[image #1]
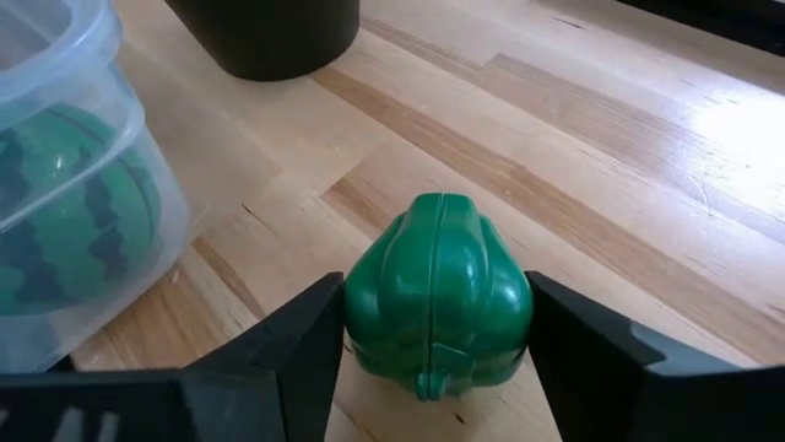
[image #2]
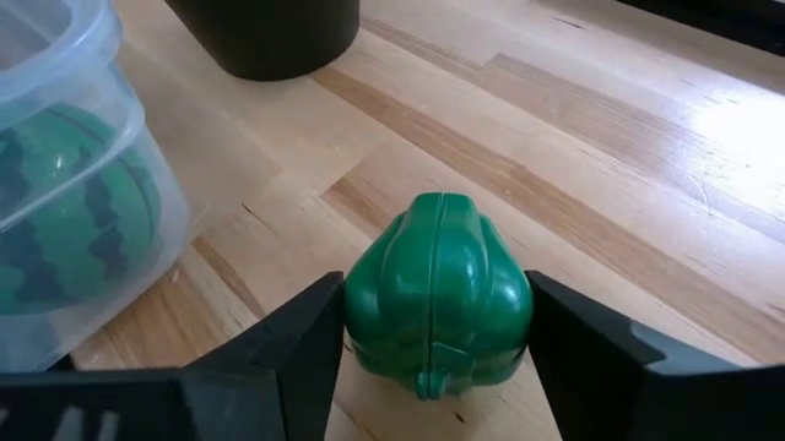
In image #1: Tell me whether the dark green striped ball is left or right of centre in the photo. left
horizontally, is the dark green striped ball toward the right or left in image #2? left
